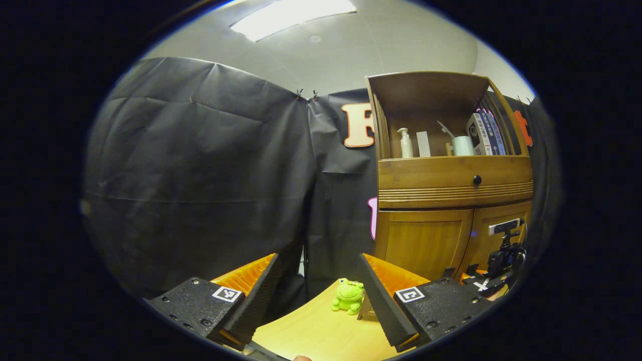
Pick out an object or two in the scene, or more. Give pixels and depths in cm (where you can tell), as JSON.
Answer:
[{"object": "dark knob", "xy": [477, 179]}, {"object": "pale wooden tabletop", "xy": [311, 331]}, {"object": "green frog toy", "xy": [347, 296]}, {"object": "pump bottle", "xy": [406, 144], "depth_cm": 60.2}, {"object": "shoe cabinet", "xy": [453, 180], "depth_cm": 30.6}]

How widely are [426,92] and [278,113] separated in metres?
0.725

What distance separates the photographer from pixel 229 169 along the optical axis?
1.610ft

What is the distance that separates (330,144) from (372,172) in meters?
0.302

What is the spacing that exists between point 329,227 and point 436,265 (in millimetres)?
614

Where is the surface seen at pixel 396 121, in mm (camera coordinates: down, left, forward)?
(-364, -406, 725)

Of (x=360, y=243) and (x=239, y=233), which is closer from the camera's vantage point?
(x=239, y=233)

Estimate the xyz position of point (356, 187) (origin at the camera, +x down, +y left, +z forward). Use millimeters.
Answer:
(31, -199, 857)

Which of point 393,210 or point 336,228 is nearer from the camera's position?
point 393,210

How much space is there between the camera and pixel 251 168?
56.9cm

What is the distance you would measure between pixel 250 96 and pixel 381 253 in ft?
2.786

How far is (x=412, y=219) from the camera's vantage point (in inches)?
14.35

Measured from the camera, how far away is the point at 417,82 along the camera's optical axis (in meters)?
0.451

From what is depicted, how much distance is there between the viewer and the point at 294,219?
2.239 ft

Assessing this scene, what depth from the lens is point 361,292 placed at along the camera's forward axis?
2.003ft

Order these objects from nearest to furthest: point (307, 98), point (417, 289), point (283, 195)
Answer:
point (417, 289) < point (283, 195) < point (307, 98)

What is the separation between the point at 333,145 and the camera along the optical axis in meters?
0.918

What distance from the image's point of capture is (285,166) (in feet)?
2.340
